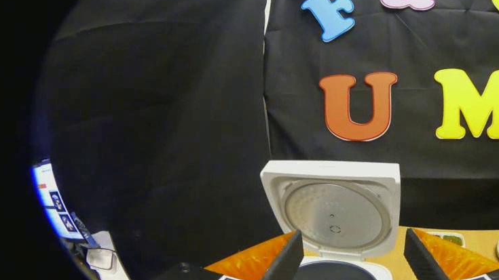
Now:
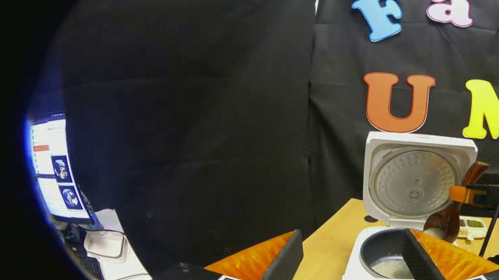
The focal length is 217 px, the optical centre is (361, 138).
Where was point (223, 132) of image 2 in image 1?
[181, 157]
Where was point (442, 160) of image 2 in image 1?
[352, 192]
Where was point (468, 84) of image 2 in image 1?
[438, 75]
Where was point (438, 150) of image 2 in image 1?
[342, 182]
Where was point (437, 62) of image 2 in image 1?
[398, 54]
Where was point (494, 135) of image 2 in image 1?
[475, 133]
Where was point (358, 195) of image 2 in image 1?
hidden
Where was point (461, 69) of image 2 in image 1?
[427, 59]
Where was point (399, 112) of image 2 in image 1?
[360, 117]
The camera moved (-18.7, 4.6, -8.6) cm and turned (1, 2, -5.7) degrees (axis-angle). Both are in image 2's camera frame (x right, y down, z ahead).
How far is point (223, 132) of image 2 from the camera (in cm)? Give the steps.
In image 1: (181, 157)
Lens distortion: too large to triangulate
Depth by eye ~ 62.5 cm
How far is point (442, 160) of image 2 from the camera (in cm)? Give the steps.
In image 1: (352, 192)
Lens distortion: too large to triangulate
Depth by eye ~ 39.5 cm
